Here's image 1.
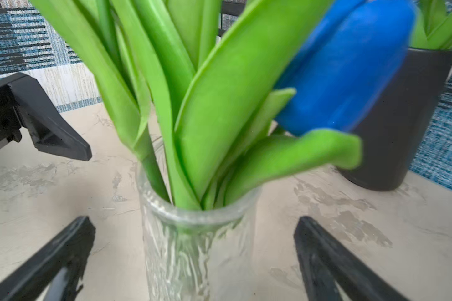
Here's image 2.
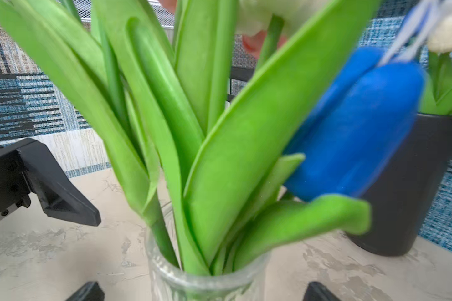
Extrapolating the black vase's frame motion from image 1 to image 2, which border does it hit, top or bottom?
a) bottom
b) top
a
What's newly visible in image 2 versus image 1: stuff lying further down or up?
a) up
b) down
a
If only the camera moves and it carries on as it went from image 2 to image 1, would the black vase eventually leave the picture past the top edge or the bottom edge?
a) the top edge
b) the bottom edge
a
